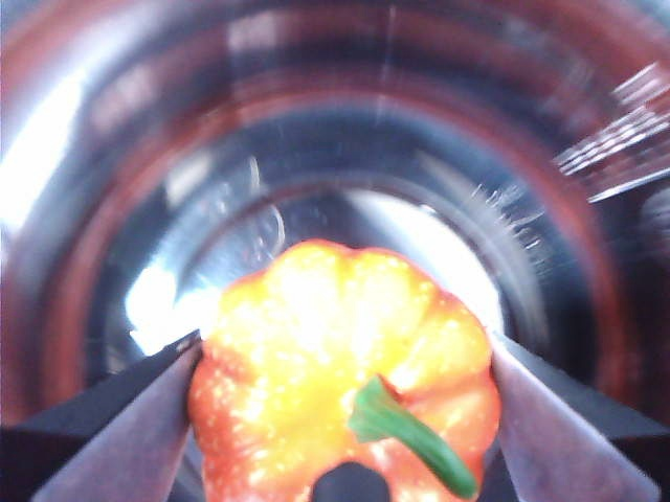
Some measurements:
**Question:** Now determine: the pumpkin at column 347, row 387 or the surface at column 84, row 276, which is farther from the camera?
**Answer:** The surface at column 84, row 276

**Question:** Depth reading at the surface at column 258, row 425?
**Answer:** 9.8cm

**Question:** please estimate depth for the surface at column 65, row 96
**Answer:** 13.5cm

**Question:** Tell me how much more distant the surface at column 322, row 145 is than the surface at column 94, row 176.
**Answer:** 2.6cm

